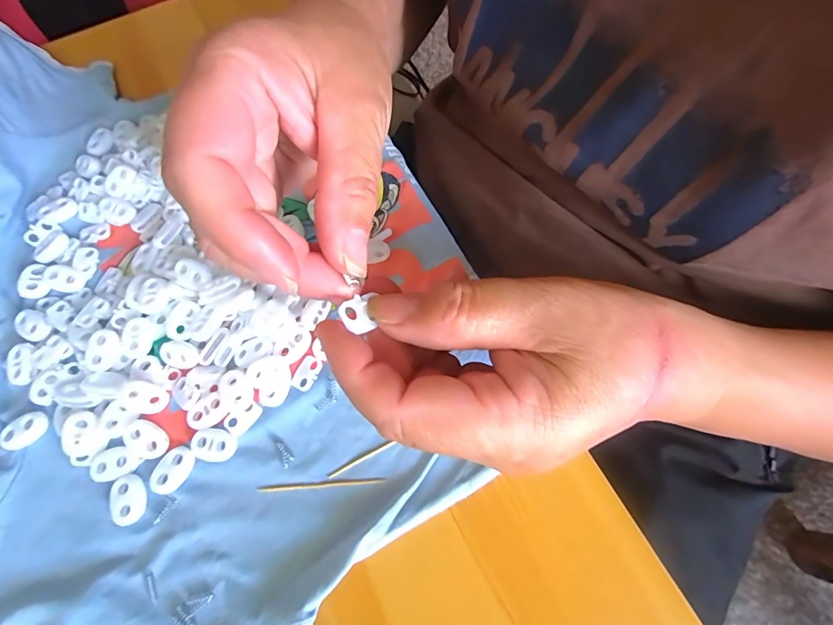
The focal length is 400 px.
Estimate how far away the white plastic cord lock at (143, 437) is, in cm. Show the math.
Endpoints: (128, 425), (164, 453)
Real span ~ 2.3 cm
Apparent span = sqrt((164 - 128)**2 + (453 - 425)**2) = 46 px
Distance = focal length * real span / apparent span = 400 * 2.3 / 46 = 20.0 cm
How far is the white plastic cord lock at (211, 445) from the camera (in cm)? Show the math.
Endpoints: (190, 445), (237, 445)
Real span ~ 2.4 cm
Apparent span = 237 - 190 = 47 px
Distance = focal length * real span / apparent span = 400 * 2.4 / 47 = 20.4 cm
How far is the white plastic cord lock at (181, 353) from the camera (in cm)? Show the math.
Endpoints: (159, 354), (199, 354)
Real span ~ 2.1 cm
Apparent span = 199 - 159 = 40 px
Distance = focal length * real span / apparent span = 400 * 2.1 / 40 = 21.0 cm
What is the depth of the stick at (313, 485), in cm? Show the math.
Endpoints: (257, 490), (385, 479)
Real span ~ 6.2 cm
Apparent span = sqrt((385 - 257)**2 + (490 - 479)**2) = 128 px
Distance = focal length * real span / apparent span = 400 * 6.2 / 128 = 19.4 cm
